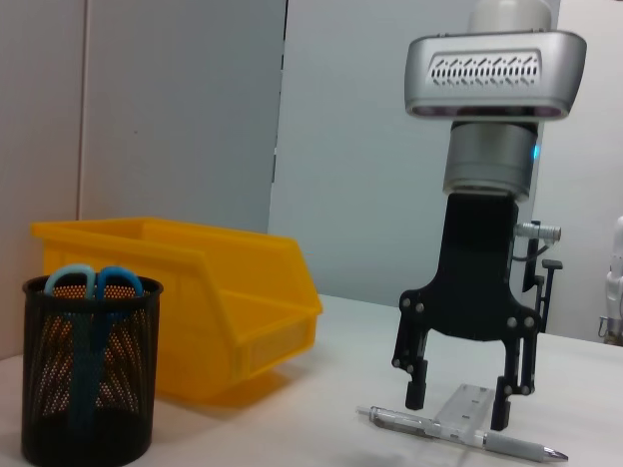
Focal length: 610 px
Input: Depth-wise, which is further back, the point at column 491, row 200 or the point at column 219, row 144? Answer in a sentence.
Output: For the point at column 491, row 200 versus the point at column 219, row 144, the deeper object is the point at column 219, row 144.
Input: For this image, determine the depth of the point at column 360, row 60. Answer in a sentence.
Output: From where the picture was taken, the point at column 360, row 60 is about 934 mm away.
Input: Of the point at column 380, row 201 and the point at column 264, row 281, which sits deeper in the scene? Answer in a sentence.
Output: Comparing the point at column 380, row 201 with the point at column 264, row 281, the object at greater depth is the point at column 380, row 201.
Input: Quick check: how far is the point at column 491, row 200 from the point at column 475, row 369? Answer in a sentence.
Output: The point at column 491, row 200 and the point at column 475, row 369 are 310 mm apart.
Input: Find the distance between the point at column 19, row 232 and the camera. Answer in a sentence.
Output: The picture puts the point at column 19, row 232 at a depth of 536 mm.
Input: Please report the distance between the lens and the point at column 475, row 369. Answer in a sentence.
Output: Seen from the camera, the point at column 475, row 369 lies at a depth of 617 mm.
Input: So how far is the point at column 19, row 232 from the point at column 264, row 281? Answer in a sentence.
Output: The 3D distance between the point at column 19, row 232 and the point at column 264, row 281 comes to 219 mm.
